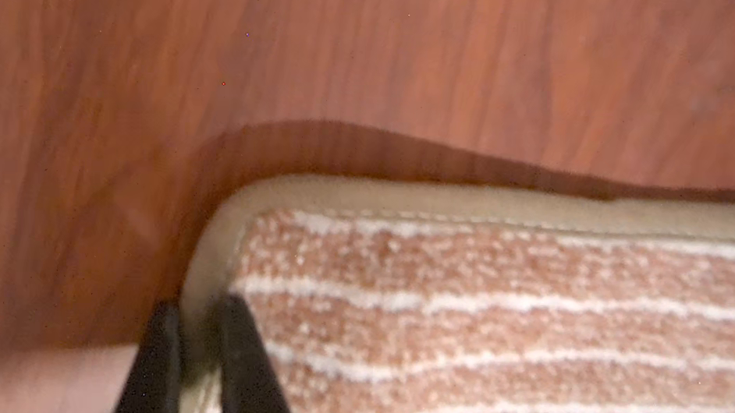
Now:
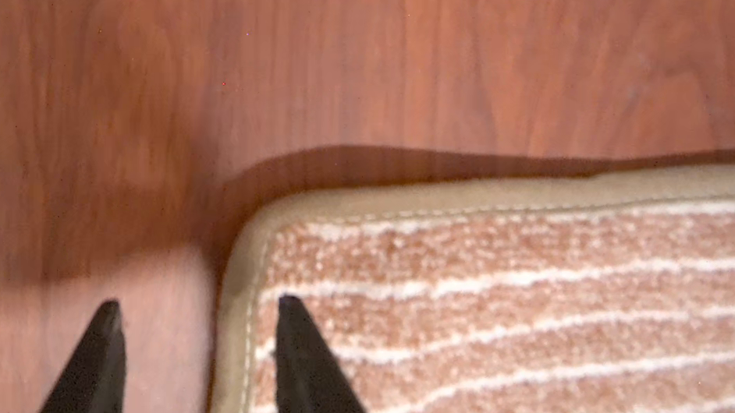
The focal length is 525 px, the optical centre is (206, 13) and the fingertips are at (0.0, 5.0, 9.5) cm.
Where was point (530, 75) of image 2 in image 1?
[598, 62]
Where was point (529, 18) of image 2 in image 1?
out of view
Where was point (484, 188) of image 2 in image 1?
[497, 197]
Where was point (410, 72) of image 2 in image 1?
[475, 31]
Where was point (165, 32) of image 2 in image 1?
out of view
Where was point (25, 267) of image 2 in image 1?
[6, 167]
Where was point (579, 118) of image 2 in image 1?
[639, 120]
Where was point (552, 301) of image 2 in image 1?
[547, 331]
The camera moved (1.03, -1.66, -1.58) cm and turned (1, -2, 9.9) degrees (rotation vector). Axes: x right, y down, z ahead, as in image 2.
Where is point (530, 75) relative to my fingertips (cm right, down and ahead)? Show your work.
In image 1: (598, 62)
Lens distortion: small
Corrected for the turn = (598, 62) rotated by (-1, 2, -9.9) degrees = (631, 1)
Shift in x = 631 - 530 = 101 px
Pixels from centre = 631 - 206 = 425 px
Depth = (focal length * move right - pixels from centre * move ahead) / shift = (525 * 1.03 - 425 * (-1.58)) / 101 = (540.75 - (-671.5)) / 101 = 1212.25 / 101 = 12.0 cm
Right of the camera = (x - centre x) * depth / focal length = (530 - 206) * 12.0 / 525 = 7.4 cm
Down from the camera = (y - centre y) * depth / focal length = (75 - 13) * 12.0 / 525 = 1.4 cm
From the fingertips = (right, down, depth) - fingertips = (7.4, 1.4, 12.0) - (0.0, 5.0, 9.5) = (7.4, -3.6, 2.5) cm
Would the fingertips close on that exact spot? no
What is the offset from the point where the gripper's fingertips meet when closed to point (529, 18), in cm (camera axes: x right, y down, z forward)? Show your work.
In image 1: out of view, so can't triangulate
Estimated depth: about 11.9 cm
Right of the camera = (x - centre x) * depth / focal length = (529 - 206) * 11.9 / 525 = 7.3 cm
Down from the camera = (y - centre y) * depth / focal length = (18 - 13) * 11.9 / 525 = 0.1 cm
From the fingertips = (right, down, depth) - fingertips = (7.3, 0.1, 11.9) - (0.0, 5.0, 9.5) = (7.3, -4.9, 2.4) cm
Would the fingertips close on that exact spot? no
